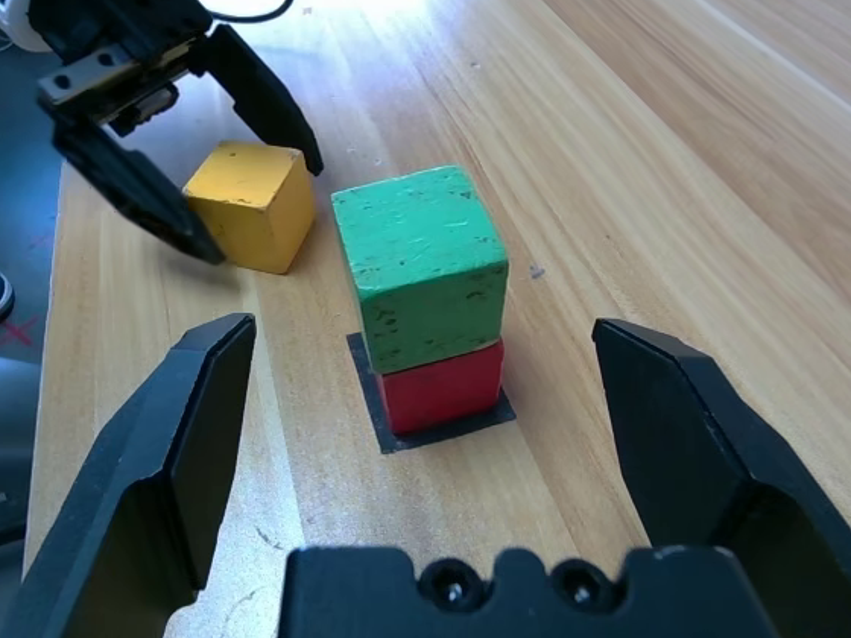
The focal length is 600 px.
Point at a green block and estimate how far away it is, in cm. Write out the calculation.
Pixel: (421, 243)
Opposite edges: (407, 177), (449, 356)
Size in pixels = √((449 − 407)² + (356 − 177)²) = 184 px
True size ≈ 5.3 cm
Depth = focal length × true size / size in pixels = 600 × 5.3 / 184 = 17.3 cm
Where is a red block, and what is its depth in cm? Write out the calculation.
Pixel: (424, 395)
Opposite edges: (384, 407), (500, 374)
Size in pixels = √((500 − 384)² + (407 − 374)²) = 121 px
True size ≈ 3.9 cm
Depth = focal length × true size / size in pixels = 600 × 3.9 / 121 = 19.3 cm
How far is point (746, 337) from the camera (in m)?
0.220
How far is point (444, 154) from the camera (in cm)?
30.3
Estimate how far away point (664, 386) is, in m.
0.101
